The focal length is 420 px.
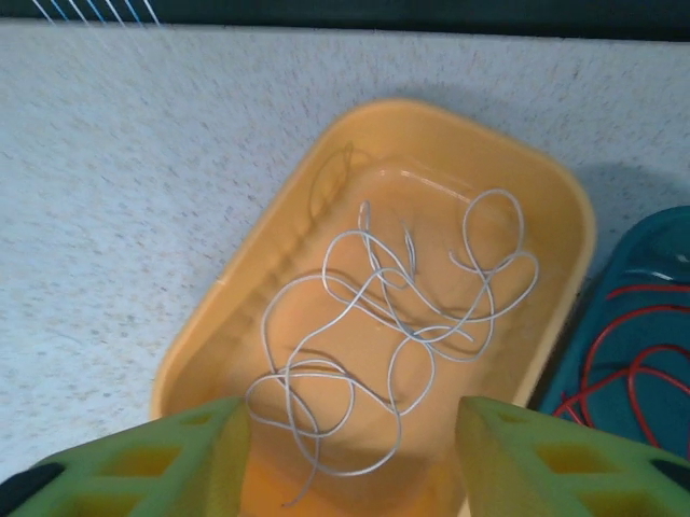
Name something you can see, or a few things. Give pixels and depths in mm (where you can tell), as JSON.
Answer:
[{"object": "orange tray", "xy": [253, 281], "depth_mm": 250}, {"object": "red cables", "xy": [636, 289]}, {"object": "teal tray", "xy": [658, 242], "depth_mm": 239}, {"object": "white cables", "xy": [388, 323]}]

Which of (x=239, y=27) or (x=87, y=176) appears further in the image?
(x=239, y=27)

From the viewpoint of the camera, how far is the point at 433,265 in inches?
11.15

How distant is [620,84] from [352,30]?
0.720ft

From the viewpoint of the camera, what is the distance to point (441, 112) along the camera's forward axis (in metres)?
0.249

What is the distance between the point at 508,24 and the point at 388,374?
0.970 feet

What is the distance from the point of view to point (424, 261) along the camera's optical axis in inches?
11.21

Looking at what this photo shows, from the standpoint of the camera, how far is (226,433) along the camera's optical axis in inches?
3.15

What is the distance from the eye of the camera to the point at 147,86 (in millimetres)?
360

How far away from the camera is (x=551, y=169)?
23.2cm

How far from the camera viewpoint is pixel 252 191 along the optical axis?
12.50 inches

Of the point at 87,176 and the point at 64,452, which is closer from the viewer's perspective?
the point at 64,452

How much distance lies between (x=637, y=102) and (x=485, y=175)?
153 millimetres

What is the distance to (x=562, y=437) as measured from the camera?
72 mm

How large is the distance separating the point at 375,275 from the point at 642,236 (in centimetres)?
15.0

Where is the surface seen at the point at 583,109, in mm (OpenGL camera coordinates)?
(180, 116, -317)

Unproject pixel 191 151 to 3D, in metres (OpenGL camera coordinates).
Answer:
(-0.123, 0.089, -0.334)

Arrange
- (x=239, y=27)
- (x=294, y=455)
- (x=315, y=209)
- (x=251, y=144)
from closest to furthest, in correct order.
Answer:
(x=294, y=455), (x=315, y=209), (x=251, y=144), (x=239, y=27)
